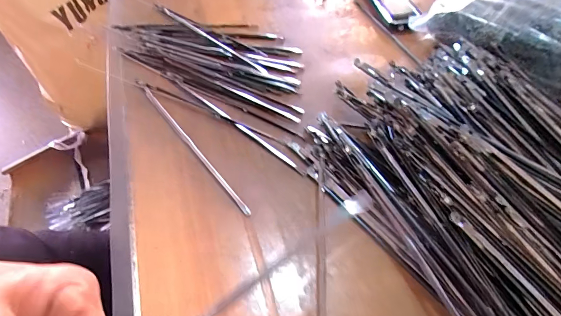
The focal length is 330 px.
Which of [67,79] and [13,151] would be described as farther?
[13,151]

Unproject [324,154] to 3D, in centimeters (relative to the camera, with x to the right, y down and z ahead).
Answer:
(3.8, -0.3, 28.8)

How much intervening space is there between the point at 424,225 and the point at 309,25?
0.960 ft

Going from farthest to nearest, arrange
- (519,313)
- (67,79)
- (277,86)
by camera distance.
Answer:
(67,79) → (277,86) → (519,313)

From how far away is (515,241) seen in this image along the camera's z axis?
0.762 feet

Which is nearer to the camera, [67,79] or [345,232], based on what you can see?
[345,232]

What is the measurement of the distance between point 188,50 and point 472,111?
0.29 metres

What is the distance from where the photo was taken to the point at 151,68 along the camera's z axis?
1.175ft

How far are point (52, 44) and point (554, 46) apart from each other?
84.8 centimetres

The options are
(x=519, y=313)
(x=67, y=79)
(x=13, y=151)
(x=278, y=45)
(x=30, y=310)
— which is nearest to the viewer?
(x=30, y=310)

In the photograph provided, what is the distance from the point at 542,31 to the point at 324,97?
0.799 feet

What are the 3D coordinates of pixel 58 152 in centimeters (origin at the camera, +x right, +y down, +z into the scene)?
(-63.2, -1.4, 95.0)

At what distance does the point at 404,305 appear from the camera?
235 millimetres

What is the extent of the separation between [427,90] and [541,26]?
166mm

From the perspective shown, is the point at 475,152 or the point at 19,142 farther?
the point at 19,142

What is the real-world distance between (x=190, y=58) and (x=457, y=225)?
30.2 cm

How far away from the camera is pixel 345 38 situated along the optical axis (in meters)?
0.42

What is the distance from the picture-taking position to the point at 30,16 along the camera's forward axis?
66.5 cm

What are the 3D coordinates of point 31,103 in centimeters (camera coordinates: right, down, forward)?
(-84.8, -18.6, 113.7)

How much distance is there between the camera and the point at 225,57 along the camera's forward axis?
372mm

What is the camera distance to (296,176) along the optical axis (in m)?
0.29

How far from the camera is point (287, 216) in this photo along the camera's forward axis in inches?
10.69

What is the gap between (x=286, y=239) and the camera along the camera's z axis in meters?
0.26
